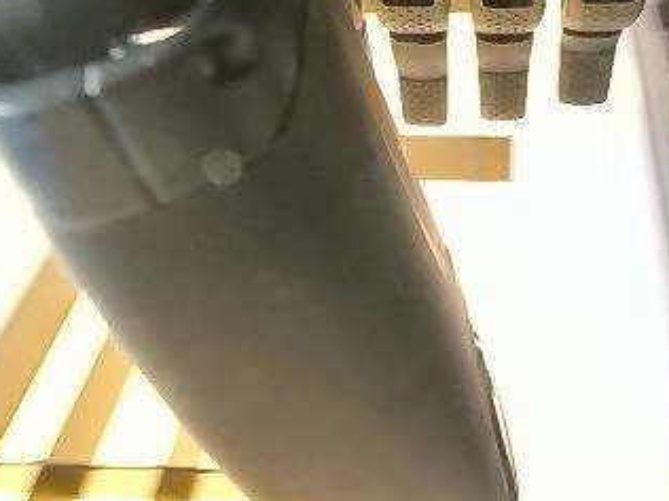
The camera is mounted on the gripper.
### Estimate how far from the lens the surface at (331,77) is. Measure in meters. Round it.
Its depth is about 0.06 meters.

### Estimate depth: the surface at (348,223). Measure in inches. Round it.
It's 2 inches away.

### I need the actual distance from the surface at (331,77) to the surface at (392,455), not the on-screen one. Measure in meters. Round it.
My estimate is 0.04 meters.

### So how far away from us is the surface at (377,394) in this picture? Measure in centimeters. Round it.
The surface at (377,394) sits about 7 centimeters away.

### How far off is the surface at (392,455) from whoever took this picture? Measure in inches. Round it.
That's 3 inches.

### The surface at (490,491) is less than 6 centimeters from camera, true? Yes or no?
no

